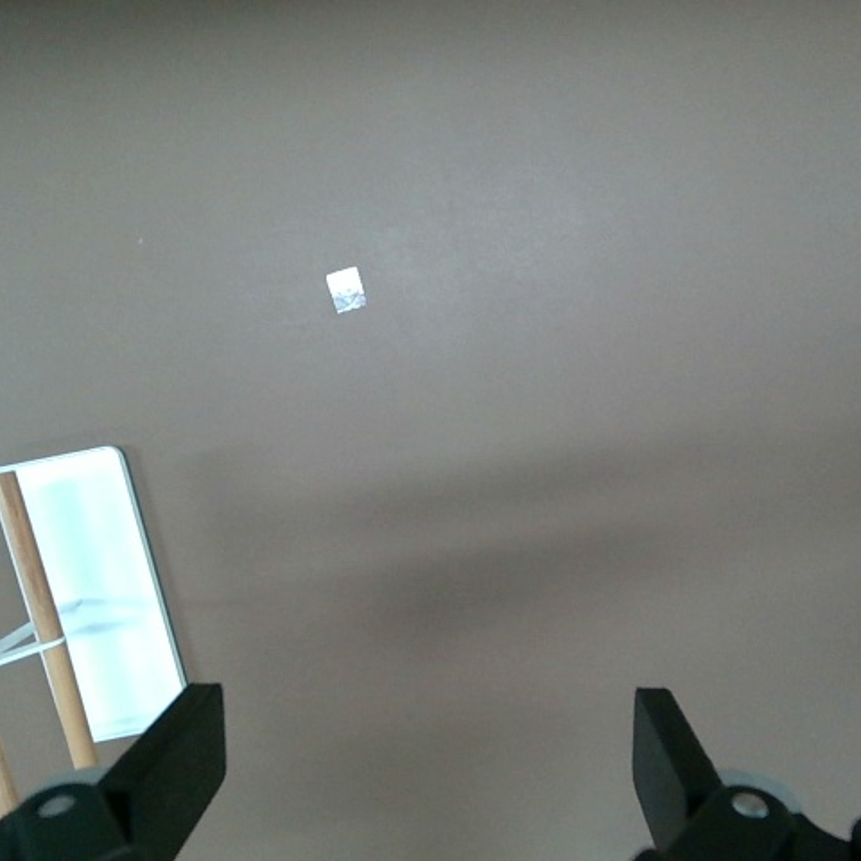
How far in the gripper's pointing direction does the small white scrap @ (347, 289) lie beyond the fingertips? Give it in millimetres. -> 389
Is the small white scrap @ (347, 289) to the gripper's left or to its right? -> left
How far is the small white scrap @ (347, 289) from the tool's pointing line, up or down, in the wrist camera image? Give it in millimetres. -> up: 144
